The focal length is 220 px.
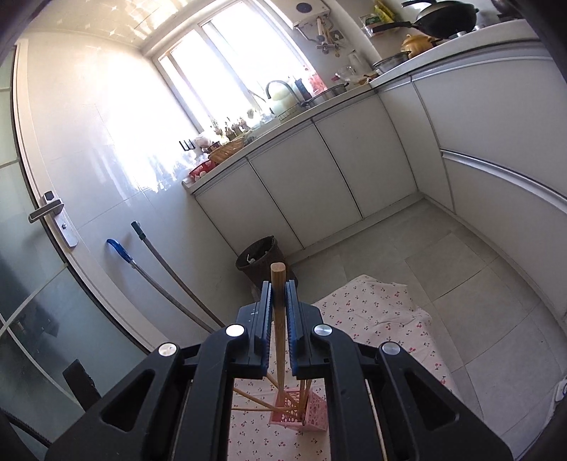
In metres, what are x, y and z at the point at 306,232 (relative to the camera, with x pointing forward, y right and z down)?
(1.288, 0.159, -0.013)

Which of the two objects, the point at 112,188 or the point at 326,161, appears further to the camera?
the point at 326,161

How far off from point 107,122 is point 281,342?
1.235 metres

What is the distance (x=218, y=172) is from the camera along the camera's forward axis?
3.759ft

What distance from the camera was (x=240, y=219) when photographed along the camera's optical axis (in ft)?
4.187

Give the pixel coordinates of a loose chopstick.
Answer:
(379, 432)

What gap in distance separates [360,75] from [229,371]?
1.637 metres

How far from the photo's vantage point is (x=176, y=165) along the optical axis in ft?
3.933

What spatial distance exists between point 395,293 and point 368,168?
30.95 inches

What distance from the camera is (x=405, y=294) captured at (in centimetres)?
51.3

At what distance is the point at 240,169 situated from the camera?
3.757 feet

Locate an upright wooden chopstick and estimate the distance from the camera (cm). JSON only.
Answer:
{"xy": [278, 301], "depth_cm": 11.8}

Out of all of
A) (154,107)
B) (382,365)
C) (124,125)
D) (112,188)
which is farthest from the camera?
(154,107)

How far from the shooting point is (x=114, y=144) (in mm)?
755

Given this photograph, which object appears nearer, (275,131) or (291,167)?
(275,131)

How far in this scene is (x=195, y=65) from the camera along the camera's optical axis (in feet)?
4.582

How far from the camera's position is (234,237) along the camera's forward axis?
4.381 feet

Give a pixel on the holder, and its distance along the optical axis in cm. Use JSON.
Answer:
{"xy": [297, 407], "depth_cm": 30.0}

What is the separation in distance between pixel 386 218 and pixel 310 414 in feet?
3.936

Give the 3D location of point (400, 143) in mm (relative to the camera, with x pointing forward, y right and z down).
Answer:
(1001, 666, -500)
